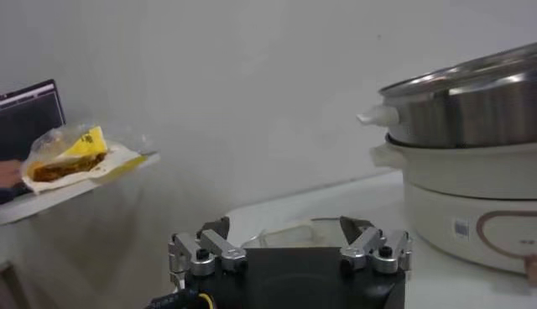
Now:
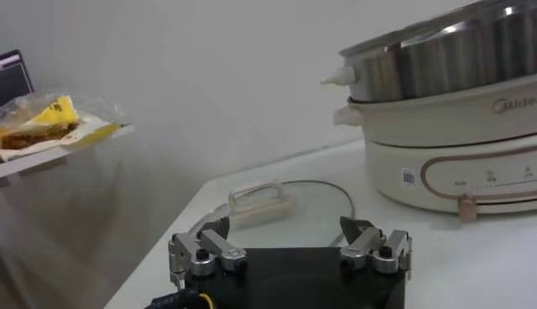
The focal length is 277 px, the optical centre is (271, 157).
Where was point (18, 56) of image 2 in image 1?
[53, 85]
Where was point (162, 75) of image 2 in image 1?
[188, 104]
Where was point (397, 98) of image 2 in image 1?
[450, 145]
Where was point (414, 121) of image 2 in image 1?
[470, 170]
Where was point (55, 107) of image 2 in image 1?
[87, 138]
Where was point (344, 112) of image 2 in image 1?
[384, 153]
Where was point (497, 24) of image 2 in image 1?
out of view
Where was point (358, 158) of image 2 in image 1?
[390, 194]
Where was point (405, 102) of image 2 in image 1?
[461, 150]
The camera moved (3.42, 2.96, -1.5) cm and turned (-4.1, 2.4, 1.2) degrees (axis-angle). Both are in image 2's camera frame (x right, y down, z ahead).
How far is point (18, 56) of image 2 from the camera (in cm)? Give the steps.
Match in image 1: (53, 85)
Lens distortion: small
Without the rotation = (53, 85) rotated by (4.1, -2.4, -1.2) degrees = (27, 65)
Parallax in x = 27 - 18 = 9 px, too small to triangulate
Depth by eye ≈ 71.4 cm
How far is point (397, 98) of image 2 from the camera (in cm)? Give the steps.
Match in image 1: (450, 145)
Lens distortion: small
Without the rotation = (450, 145) rotated by (4.1, -2.4, -1.2) degrees = (435, 122)
Parallax in x = 435 - 397 = 38 px
Pixels from centre = 435 - 271 = 164 px
Depth = (focal length · move right - pixels from centre · move ahead) / parallax = (277 · 3.42 - 164 · (-1.5)) / 38 = (947.34 - (-246)) / 38 = 1193.34 / 38 = 31.4 cm
